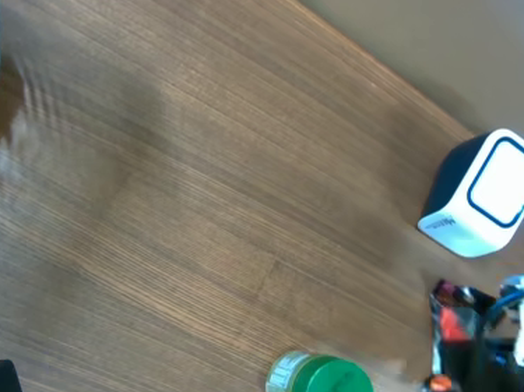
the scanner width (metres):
0.10
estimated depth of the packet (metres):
0.47
